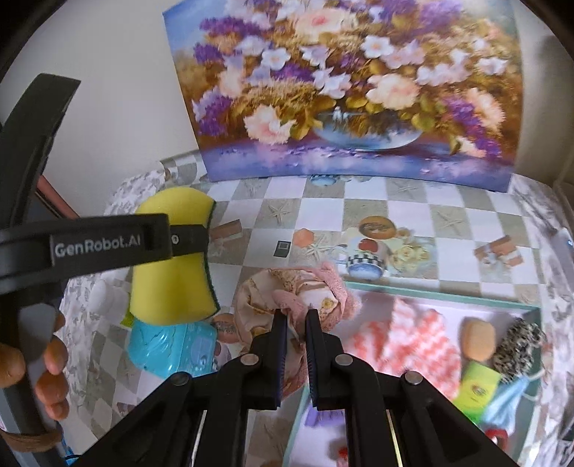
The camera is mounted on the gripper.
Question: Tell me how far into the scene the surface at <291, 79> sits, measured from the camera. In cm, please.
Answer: about 28.8cm

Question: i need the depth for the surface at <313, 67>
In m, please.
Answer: about 0.268m

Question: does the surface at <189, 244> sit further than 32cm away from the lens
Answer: no

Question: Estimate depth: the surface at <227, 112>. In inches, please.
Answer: about 13.6in

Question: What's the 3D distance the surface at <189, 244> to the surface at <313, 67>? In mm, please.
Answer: about 302mm

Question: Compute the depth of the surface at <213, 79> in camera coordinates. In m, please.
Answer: about 0.309m

